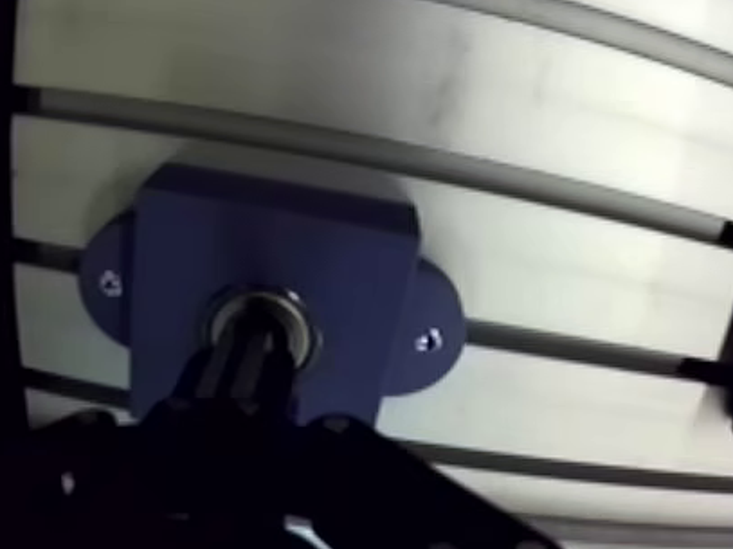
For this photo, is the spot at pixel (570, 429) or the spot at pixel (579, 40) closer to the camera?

I'd say the spot at pixel (579, 40).

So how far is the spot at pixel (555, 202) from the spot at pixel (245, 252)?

Close to 0.093 metres.

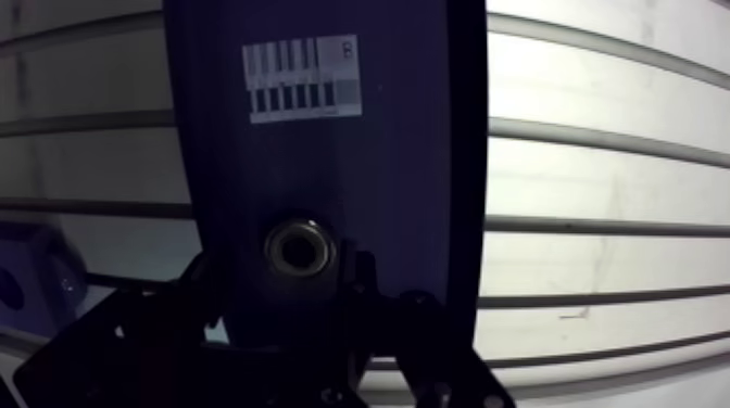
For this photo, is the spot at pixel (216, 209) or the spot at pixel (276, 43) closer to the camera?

I'd say the spot at pixel (276, 43).

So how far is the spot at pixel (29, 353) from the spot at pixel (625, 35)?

Close to 0.461 metres.

